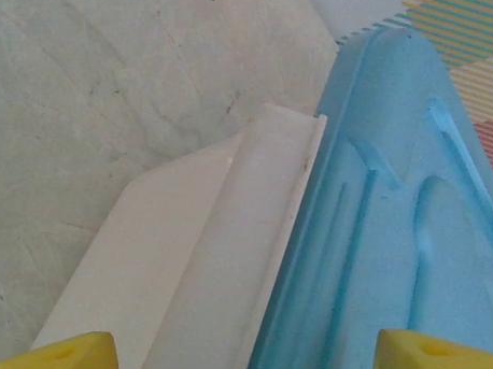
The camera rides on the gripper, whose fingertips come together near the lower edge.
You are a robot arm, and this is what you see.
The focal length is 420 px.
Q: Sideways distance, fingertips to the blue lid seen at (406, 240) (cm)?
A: 4.7 cm right
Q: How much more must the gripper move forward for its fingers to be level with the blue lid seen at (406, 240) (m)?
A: about 0.036 m
